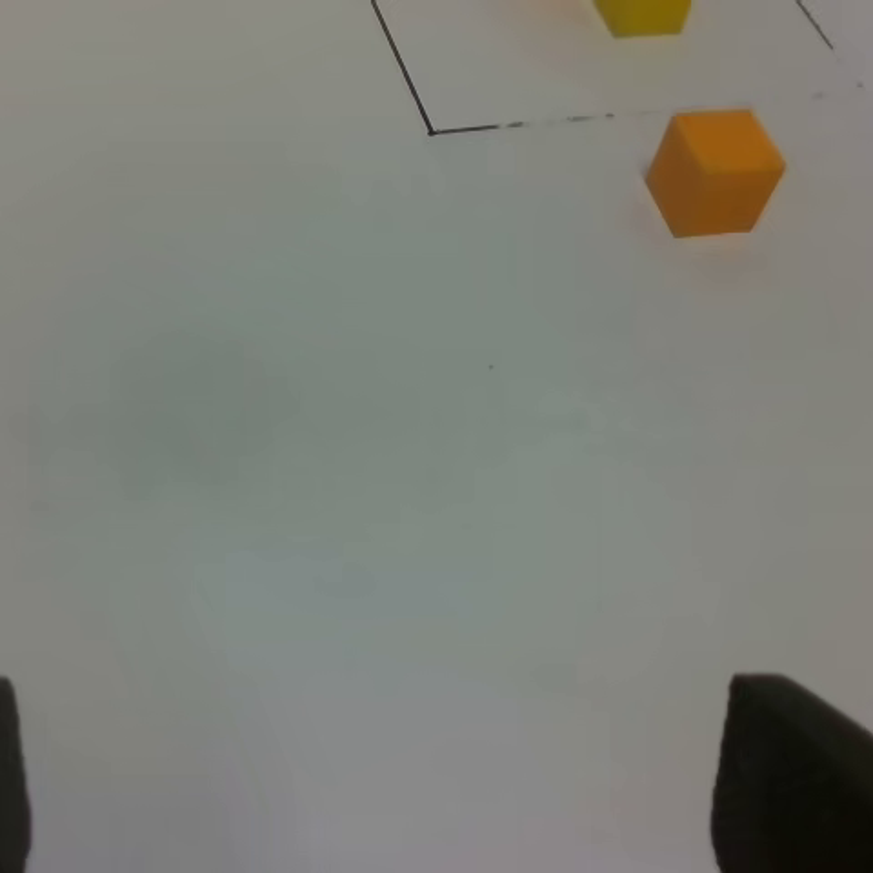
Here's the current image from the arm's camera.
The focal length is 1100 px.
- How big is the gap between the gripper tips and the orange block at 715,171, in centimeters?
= 40.9
